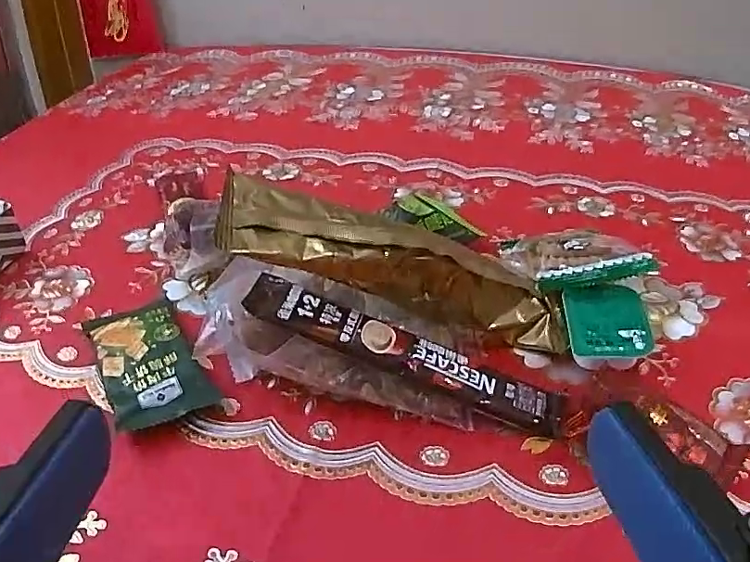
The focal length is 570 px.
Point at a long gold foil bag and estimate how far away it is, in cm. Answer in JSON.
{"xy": [419, 269], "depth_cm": 23.8}
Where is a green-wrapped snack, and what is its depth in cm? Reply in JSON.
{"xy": [151, 374], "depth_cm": 25.5}
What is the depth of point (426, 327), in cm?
25.6
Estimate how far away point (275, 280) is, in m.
0.247
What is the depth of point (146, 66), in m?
0.737
